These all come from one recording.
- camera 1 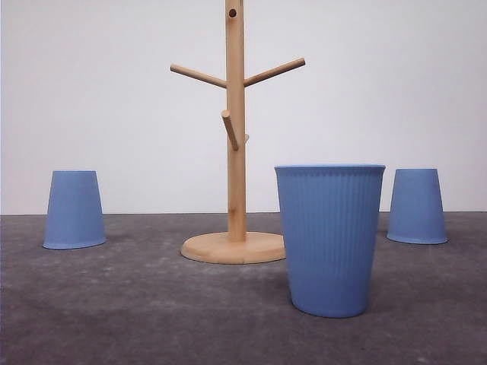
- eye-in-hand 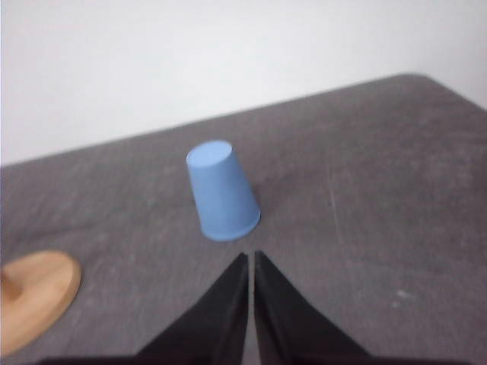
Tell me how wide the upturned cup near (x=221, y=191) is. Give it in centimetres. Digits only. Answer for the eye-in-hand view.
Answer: 7.1
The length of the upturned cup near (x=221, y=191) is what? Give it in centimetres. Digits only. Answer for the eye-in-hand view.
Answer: 12.6
